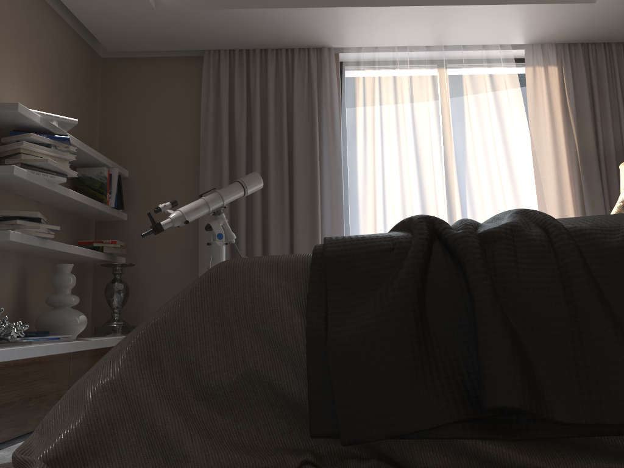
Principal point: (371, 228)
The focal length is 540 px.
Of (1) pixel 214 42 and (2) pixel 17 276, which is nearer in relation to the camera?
(2) pixel 17 276

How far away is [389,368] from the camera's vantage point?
1.90 ft

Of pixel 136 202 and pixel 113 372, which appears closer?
pixel 113 372

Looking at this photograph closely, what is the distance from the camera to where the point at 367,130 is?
4019 millimetres

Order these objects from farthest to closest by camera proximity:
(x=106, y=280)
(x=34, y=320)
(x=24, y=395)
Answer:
(x=106, y=280), (x=34, y=320), (x=24, y=395)

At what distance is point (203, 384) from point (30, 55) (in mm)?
3386

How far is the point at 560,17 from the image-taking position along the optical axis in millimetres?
3803

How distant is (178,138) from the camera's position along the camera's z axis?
406 centimetres

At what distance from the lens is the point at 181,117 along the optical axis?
409cm

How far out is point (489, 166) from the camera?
4.04 meters

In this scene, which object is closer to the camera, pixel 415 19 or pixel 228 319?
pixel 228 319

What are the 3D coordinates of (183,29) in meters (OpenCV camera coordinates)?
(-1.32, -1.41, 3.79)

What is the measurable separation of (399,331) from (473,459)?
0.52ft

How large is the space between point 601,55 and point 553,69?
16.7 inches

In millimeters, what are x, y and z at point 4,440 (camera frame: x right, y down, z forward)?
(-1488, 861, 2176)

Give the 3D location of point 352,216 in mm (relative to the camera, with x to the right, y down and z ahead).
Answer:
(-136, -93, 3960)

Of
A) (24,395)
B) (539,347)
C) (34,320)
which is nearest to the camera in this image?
(539,347)

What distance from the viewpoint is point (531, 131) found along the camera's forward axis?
4.08 metres

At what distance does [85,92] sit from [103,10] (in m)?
0.64

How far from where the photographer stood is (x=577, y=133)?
4.01m

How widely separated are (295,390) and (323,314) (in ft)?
0.31

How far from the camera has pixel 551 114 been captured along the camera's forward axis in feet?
13.5

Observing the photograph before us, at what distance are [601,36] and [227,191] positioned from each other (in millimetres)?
3034
